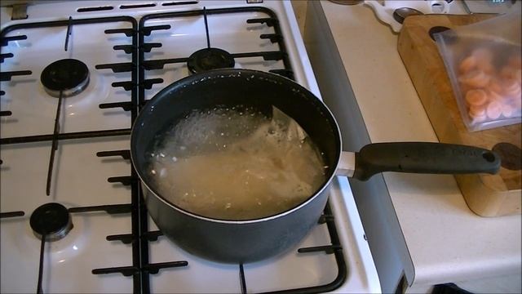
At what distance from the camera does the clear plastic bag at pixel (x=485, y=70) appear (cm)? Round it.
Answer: Roughly 88 cm
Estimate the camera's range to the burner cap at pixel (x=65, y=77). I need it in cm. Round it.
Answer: Roughly 96 cm
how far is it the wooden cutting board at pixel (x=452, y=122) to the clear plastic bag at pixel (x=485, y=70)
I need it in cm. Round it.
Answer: Roughly 7 cm
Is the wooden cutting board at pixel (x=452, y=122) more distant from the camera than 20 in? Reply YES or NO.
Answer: YES
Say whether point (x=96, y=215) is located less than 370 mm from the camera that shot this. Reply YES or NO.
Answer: NO
